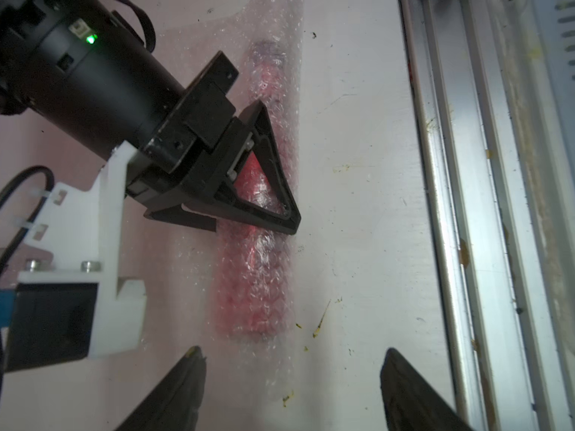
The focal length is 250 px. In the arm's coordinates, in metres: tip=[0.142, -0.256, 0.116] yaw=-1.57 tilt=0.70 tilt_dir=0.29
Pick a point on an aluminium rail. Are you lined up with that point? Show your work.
Aluminium rail: pixel (474, 232)
Spot straight below the gripper: (321, 315)
Error right in the picture ≈ 0.113 m
Error up in the picture ≈ 0.058 m
Picture right, in the arm's axes = (cos(yaw), sin(yaw)) = (cos(-1.57), sin(-1.57)) = (0.001, -1.000)
Picture up, in the arm's axes = (-sin(yaw), cos(yaw)) = (1.000, 0.001)
Move = error right × picture right + error up × picture up = 0.113 × (0.001, -1.000) + 0.058 × (1.000, 0.001) = (0.058, -0.113) m
Target = tip + move = (0.142, -0.256) + (0.058, -0.113) = (0.200, -0.369) m
Distance to move = √(0.058² + (-0.113)²) = 0.127 m
Lined up (within 0.02 m)? 0.127 ≥ 0.02, so no
